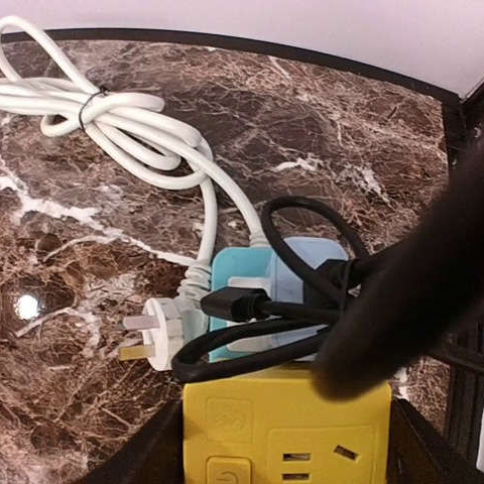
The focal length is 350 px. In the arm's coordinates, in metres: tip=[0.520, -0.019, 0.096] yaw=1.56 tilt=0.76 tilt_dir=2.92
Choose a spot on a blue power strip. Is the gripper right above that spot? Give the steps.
Blue power strip: pixel (234, 262)
Spot straight below the gripper: (288, 418)
Gap right in the picture ≈ -0.015 m
Gap up in the picture ≈ 0.060 m
Picture right, in the arm's axes = (cos(yaw), sin(yaw)) = (cos(1.56), sin(1.56)) = (0.011, 1.000)
Picture up, in the arm's axes = (-sin(yaw), cos(yaw)) = (-1.000, 0.011)
Move = gap right · picture right + gap up · picture up = -0.015 · (0.011, 1.000) + 0.060 · (-1.000, 0.011) = (-0.060, -0.014) m
Target = tip + move = (0.520, -0.019) + (-0.060, -0.014) = (0.460, -0.033) m
Length of the move = √((-0.060)² + (-0.014)²) = 0.062 m
Lined up (within 0.02 m)? 0.062 ≥ 0.02, so no
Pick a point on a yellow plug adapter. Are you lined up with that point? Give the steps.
Yellow plug adapter: pixel (261, 428)
Spot straight below the gripper: (288, 418)
Gap right in the picture ≈ -0.009 m
Gap up in the picture ≈ 0.000 m
Picture right, in the arm's axes = (cos(yaw), sin(yaw)) = (cos(1.56), sin(1.56)) = (0.011, 1.000)
Picture up, in the arm's axes = (-sin(yaw), cos(yaw)) = (-1.000, 0.011)
Move = gap right · picture right + gap up · picture up = -0.009 · (0.011, 1.000) + 0.000 · (-1.000, 0.011) = (0.000, -0.009) m
Target = tip + move = (0.520, -0.019) + (0.000, -0.009) = (0.520, -0.028) m
Length of the move = √(0.000² + (-0.009)²) = 0.009 m
Lined up (within 0.02 m)? 0.009 < 0.02, so yes
